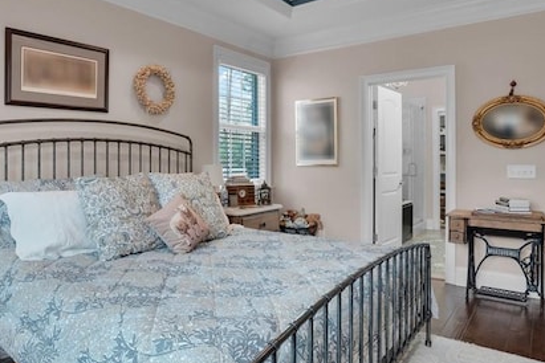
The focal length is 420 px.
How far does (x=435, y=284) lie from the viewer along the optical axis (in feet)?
14.5

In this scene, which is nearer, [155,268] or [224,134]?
[155,268]

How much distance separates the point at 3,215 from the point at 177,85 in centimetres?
218

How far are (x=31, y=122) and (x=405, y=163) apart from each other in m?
6.28

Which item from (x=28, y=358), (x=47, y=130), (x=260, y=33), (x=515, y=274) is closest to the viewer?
(x=28, y=358)

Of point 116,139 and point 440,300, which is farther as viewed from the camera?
point 440,300

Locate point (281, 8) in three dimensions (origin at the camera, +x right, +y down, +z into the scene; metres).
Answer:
(0.08, -1.78, 4.28)

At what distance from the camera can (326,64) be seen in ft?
16.6

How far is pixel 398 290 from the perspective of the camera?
2335mm

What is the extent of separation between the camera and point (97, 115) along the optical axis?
3.23m

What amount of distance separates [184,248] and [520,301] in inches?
125

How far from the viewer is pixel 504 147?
419cm

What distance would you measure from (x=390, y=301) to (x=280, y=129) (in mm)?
3461

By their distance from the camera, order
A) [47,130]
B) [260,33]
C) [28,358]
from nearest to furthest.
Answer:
[28,358] < [47,130] < [260,33]

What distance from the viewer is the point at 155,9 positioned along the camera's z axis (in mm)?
3663

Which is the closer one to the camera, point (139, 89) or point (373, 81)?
point (139, 89)

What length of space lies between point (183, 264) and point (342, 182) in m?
3.20

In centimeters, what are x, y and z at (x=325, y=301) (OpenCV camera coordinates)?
(18, 41, 146)

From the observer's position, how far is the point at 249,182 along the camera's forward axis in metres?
4.65

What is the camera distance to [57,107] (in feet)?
9.62

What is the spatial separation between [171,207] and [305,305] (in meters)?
1.23

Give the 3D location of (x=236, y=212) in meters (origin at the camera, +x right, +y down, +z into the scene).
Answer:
(-0.36, 0.30, 4.00)

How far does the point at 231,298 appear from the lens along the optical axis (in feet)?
5.22
